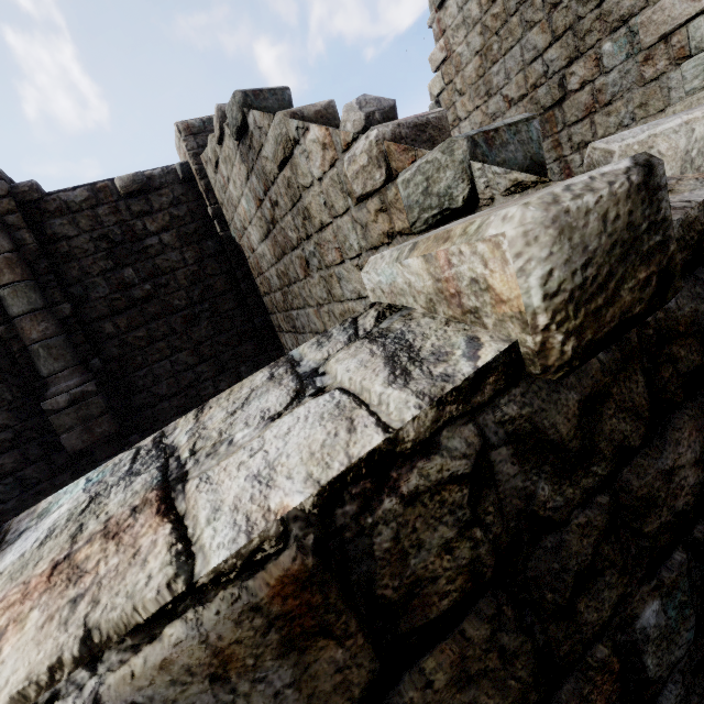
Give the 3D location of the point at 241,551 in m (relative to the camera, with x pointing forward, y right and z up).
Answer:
(0.64, -0.20, -0.37)

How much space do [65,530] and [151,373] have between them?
9050 mm

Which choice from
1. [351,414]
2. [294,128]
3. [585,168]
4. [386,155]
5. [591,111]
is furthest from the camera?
[591,111]

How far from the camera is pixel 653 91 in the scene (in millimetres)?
4754

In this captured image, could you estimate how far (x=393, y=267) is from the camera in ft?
4.02

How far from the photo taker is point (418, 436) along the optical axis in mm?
792

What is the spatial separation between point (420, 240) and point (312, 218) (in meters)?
3.74

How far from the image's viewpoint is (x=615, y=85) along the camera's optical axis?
5.11m

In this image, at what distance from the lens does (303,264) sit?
5.48 m

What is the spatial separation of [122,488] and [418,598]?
0.78 m

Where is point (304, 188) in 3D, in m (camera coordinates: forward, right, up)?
(4.43, -0.60, 2.05)

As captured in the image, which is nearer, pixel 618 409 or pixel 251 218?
pixel 618 409

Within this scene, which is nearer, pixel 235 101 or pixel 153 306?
pixel 235 101

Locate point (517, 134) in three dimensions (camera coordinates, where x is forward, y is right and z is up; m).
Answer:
(2.48, 1.17, 1.53)

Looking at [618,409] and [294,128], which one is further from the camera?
[294,128]

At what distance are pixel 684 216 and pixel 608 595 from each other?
1.29m

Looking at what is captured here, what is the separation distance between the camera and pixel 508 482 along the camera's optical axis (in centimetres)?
92

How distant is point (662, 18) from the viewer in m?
4.34

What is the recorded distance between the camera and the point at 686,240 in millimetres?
1206

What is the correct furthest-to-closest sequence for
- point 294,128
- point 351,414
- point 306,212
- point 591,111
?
1. point 591,111
2. point 306,212
3. point 294,128
4. point 351,414

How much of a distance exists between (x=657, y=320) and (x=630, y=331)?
15cm

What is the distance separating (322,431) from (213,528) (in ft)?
0.96

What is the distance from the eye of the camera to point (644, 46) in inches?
181
